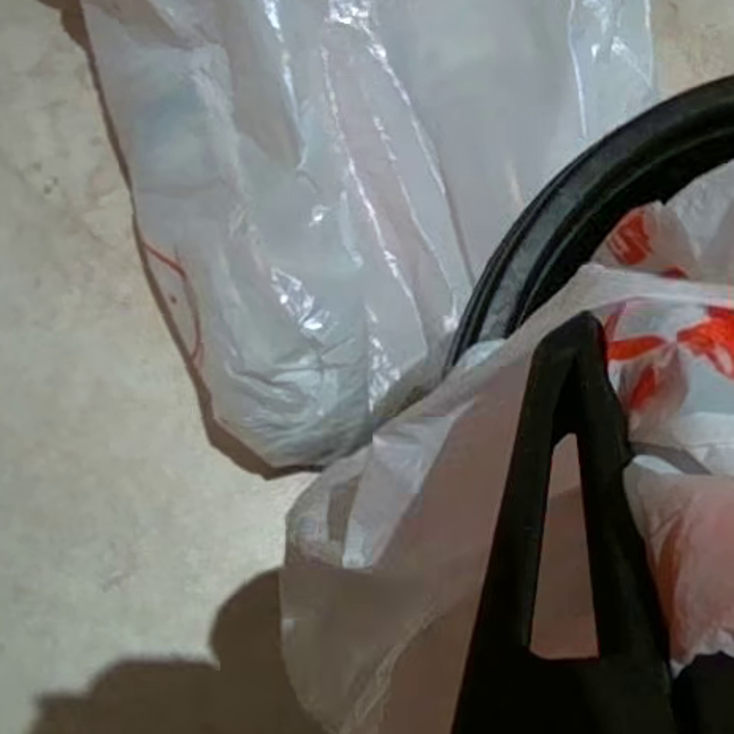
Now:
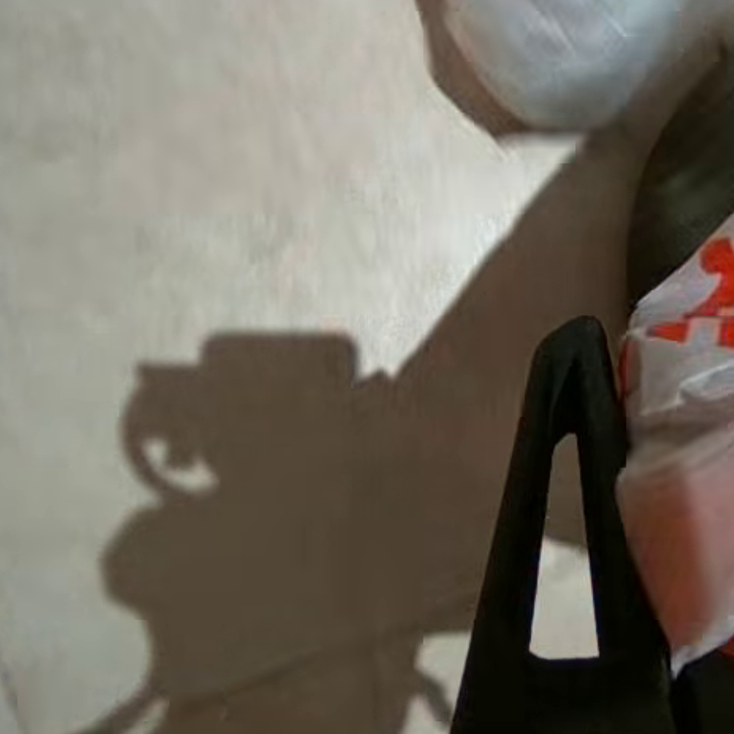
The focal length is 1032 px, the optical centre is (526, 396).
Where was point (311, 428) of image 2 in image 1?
[168, 712]
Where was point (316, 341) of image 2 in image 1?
[163, 644]
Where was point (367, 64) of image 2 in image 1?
[175, 432]
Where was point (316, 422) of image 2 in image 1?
[171, 707]
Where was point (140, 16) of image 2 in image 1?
[1, 430]
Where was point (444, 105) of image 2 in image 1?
[227, 460]
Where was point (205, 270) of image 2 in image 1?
[70, 606]
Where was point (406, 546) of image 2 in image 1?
out of view
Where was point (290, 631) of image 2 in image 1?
out of view
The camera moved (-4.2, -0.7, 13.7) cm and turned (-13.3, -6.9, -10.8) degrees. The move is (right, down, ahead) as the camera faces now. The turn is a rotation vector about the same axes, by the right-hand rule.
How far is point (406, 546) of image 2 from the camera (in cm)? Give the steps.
Match in image 1: out of view, so can't triangulate
Depth by eye ≈ 36.7 cm
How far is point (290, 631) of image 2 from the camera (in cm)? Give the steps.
Match in image 1: out of view, so can't triangulate
Depth by eye ≈ 36.1 cm
